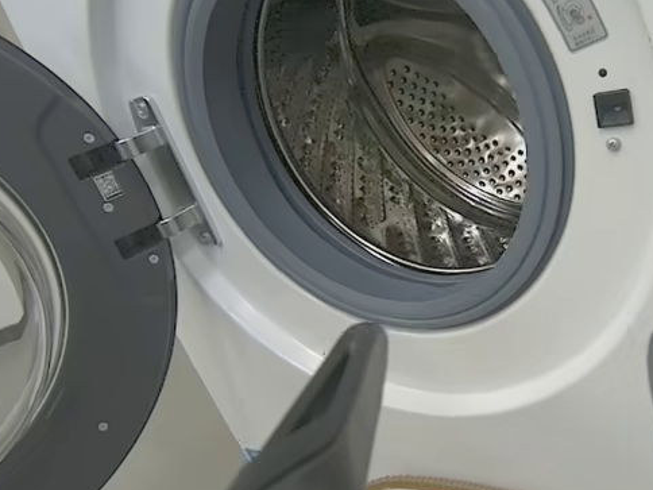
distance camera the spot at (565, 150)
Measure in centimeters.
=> Roughly 38.8cm from the viewpoint.
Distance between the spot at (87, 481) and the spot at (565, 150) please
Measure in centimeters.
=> It's about 47.3cm.
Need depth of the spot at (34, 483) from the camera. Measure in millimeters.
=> The spot at (34, 483) sits about 588mm away.
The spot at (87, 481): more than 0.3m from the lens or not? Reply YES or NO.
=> YES
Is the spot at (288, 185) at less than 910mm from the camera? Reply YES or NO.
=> YES
